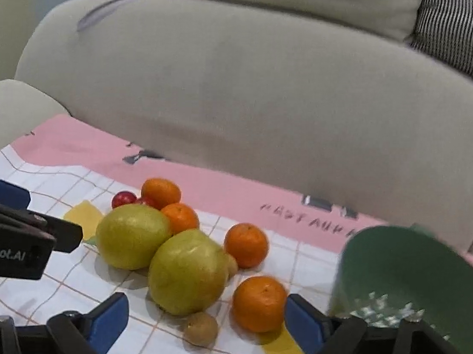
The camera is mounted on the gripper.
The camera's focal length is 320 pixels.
- Assuming the camera doesn't move, which way should the colander be pushed sideways so it sits in the horizontal centre of the image? Format: JSON
- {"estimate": "left"}
- Which way must the colander move to reach the brown fruit seen at x=200, y=328, left or right? Format: JSON
- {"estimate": "left"}
- Which side of the image would the orange seen at x=259, y=304 move toward on its way to the colander, the left or the right? Format: JSON
- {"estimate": "right"}
- Does the brown fruit seen at x=200, y=328 have a width below 11 mm? Format: JSON
- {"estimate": false}
